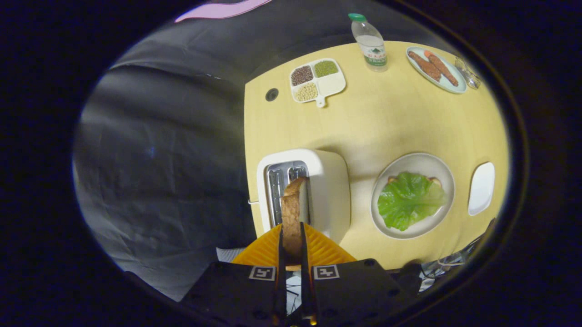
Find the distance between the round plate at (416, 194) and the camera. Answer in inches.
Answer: 9.0 in
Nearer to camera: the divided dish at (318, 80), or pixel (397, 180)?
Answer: pixel (397, 180)
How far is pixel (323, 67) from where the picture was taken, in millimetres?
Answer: 335 mm
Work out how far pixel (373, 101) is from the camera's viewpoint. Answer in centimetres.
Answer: 29.6 cm
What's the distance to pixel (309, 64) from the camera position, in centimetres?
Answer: 35.8 cm
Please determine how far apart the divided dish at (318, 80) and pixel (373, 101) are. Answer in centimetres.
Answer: 16.5 cm
